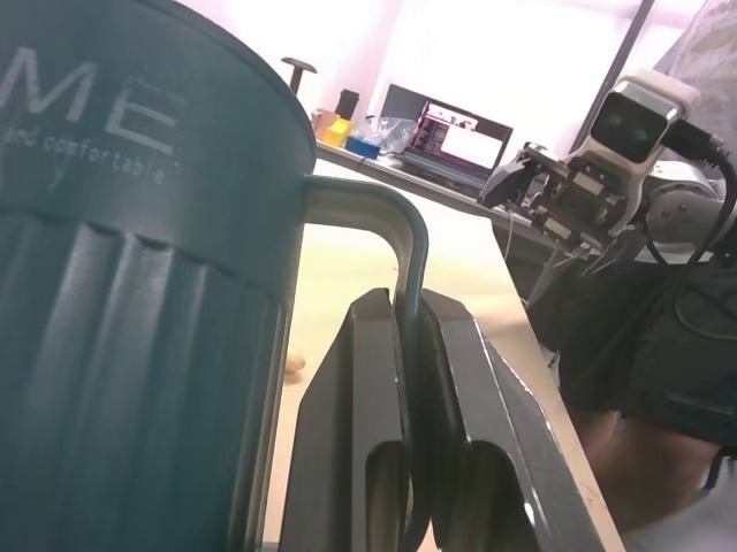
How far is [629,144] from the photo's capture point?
10.96 inches

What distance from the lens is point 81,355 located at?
0.06 meters

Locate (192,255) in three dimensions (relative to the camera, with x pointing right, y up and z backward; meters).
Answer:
(-0.027, 0.003, -0.070)

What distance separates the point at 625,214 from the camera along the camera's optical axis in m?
0.31

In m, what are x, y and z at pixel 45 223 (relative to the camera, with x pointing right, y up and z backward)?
(-0.045, 0.008, -0.062)

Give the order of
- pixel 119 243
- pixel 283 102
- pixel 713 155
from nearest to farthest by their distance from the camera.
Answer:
pixel 119 243, pixel 283 102, pixel 713 155

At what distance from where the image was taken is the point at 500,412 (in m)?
0.06

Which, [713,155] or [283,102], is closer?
[283,102]

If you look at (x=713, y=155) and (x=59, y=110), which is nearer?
(x=59, y=110)

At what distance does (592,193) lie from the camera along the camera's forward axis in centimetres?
31.2

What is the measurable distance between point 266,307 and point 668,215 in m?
0.35

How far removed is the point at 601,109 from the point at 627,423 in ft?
2.52

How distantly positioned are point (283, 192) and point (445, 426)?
0.174 feet

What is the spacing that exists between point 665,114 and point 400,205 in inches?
9.72

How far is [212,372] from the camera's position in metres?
0.07

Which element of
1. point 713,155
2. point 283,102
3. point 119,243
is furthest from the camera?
point 713,155

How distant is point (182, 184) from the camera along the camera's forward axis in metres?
0.07

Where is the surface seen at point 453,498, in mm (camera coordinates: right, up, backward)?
(12, -30, -62)

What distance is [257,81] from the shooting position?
0.278ft

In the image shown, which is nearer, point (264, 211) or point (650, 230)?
point (264, 211)

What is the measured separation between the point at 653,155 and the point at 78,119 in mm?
310

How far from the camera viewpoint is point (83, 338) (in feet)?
0.20
